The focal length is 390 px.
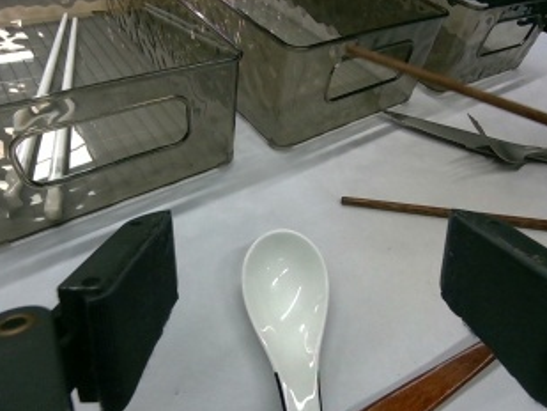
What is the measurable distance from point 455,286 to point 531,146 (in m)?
0.272

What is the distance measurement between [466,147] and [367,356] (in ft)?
0.657

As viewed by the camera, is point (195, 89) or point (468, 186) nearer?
point (195, 89)

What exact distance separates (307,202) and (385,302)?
0.252 ft

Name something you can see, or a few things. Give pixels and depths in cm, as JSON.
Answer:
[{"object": "white ceramic spoon", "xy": [287, 298], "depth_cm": 18.3}]

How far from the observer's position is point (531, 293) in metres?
0.069

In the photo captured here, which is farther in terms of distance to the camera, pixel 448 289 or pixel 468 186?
pixel 468 186

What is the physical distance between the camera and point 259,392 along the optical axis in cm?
16.3

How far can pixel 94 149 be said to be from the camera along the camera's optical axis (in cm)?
24.8

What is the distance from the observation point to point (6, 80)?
291 mm

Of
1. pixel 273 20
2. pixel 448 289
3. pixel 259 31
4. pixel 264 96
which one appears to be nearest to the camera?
pixel 448 289

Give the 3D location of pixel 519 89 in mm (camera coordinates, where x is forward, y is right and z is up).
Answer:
(377, 246, 116)

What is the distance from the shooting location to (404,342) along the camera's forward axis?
18.5 cm

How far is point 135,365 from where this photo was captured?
0.074 m

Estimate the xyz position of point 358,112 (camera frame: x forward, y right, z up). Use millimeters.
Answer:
(296, 66, 72)

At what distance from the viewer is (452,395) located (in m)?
0.170

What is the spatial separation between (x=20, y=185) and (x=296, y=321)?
14.3cm

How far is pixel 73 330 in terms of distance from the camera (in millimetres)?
65
